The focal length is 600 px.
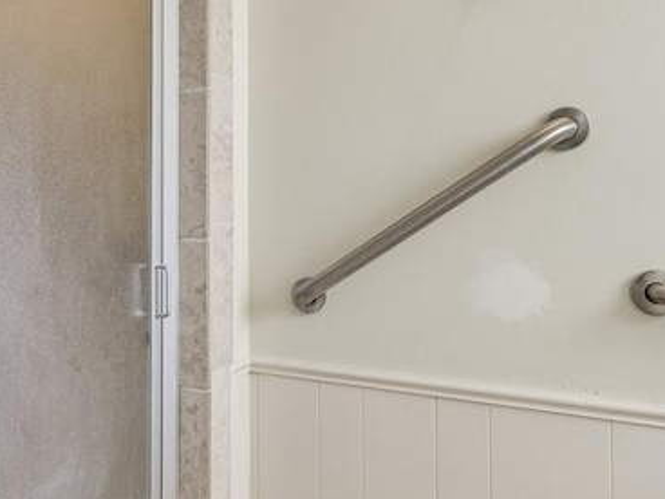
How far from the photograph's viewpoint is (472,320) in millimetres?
979

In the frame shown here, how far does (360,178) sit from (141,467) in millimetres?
609

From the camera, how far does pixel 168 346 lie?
41.3 inches

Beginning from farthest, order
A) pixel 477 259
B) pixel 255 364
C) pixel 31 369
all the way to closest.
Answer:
pixel 255 364, pixel 477 259, pixel 31 369

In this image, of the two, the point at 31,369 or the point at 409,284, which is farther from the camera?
the point at 409,284

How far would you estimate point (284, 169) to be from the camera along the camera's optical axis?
1103 millimetres

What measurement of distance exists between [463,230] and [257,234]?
0.39m

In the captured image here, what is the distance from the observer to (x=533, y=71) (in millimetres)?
912

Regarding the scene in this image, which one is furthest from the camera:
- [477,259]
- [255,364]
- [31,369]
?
[255,364]

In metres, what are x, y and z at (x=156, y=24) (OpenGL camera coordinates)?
(-0.30, 0.38, -0.98)

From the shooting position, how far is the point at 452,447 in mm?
1006

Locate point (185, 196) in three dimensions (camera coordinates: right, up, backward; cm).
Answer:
(-26, 9, -104)

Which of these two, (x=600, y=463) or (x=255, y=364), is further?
(x=255, y=364)

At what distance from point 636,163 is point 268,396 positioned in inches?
29.0

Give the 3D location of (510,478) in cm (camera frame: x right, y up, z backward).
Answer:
(27, -35, -97)

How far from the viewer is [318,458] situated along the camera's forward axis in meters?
1.11

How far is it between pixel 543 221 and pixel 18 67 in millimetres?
772

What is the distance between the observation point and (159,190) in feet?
3.31

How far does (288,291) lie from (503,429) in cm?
43

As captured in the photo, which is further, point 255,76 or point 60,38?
point 255,76

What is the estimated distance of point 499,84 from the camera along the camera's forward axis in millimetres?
935

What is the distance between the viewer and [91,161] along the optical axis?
2.89 ft

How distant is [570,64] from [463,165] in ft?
0.71
